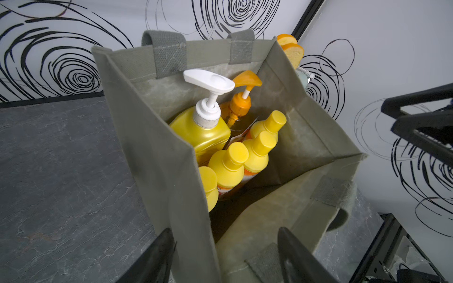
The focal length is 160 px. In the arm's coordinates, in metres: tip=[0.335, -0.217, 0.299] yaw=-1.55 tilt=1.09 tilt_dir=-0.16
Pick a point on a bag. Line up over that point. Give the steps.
Bag: pixel (299, 196)
Where the gripper would land: (217, 235)
Gap right in the image ≈ 0.120 m
Gap up in the image ≈ 0.049 m
Image right, in the arm's axes = (cos(yaw), sin(yaw)) = (cos(-1.55), sin(-1.55)) = (0.021, -1.000)
Image up, in the arm's axes = (-sin(yaw), cos(yaw)) = (1.000, 0.021)
Move = gap right * image right + gap up * image up = 0.120 * (0.021, -1.000) + 0.049 * (1.000, 0.021) = (0.052, -0.119) m
New position = tip + move = (0.335, -0.217) + (0.052, -0.119) = (0.387, -0.336) m
Length of the move = sqrt(0.052^2 + (-0.119)^2) = 0.130 m
Lined up already (within 0.02 m)? 0.130 >= 0.02, so no
